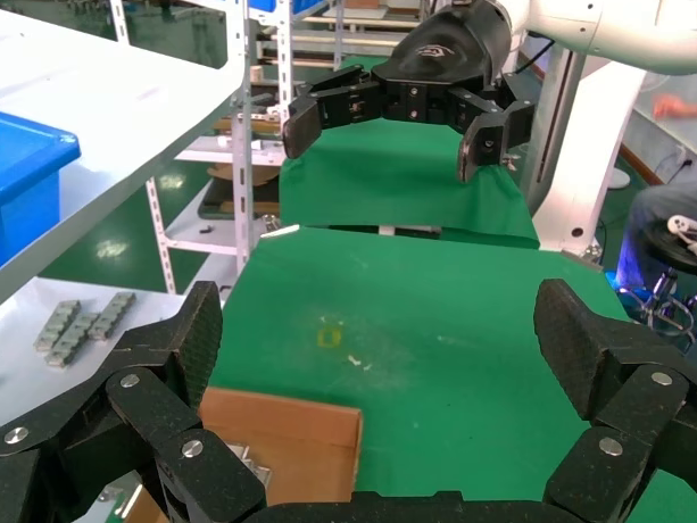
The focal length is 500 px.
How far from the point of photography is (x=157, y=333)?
12.5cm

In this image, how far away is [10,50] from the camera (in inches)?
25.83

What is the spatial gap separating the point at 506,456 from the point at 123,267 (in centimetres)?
208.2

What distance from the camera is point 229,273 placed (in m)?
2.058

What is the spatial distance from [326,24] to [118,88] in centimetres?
294.7

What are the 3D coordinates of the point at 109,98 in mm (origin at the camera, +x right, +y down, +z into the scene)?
(-290, -198, 593)

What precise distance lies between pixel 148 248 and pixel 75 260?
0.322m

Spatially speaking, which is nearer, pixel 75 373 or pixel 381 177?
pixel 75 373

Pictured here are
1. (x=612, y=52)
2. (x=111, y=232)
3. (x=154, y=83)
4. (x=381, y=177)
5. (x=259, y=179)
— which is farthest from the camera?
(x=111, y=232)

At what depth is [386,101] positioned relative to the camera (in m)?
0.348

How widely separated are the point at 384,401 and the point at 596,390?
0.498 metres

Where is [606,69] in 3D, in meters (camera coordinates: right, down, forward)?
(0.855, -0.636, 1.643)

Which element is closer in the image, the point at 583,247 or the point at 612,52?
the point at 612,52

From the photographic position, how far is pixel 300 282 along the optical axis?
793 millimetres

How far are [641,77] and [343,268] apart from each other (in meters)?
1.416

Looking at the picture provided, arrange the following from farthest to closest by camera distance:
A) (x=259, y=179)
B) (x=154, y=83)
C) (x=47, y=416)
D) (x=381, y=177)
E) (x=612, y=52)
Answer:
(x=259, y=179)
(x=381, y=177)
(x=154, y=83)
(x=612, y=52)
(x=47, y=416)

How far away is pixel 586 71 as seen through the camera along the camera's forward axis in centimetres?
166.9

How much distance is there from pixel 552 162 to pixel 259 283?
1474 millimetres

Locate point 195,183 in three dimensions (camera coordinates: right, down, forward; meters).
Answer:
(-0.913, -0.462, 2.924)

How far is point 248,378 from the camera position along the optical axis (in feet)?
2.033

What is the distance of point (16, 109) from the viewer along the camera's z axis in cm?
53.0

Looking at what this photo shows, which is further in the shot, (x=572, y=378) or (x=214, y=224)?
(x=214, y=224)

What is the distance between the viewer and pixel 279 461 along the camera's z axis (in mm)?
520
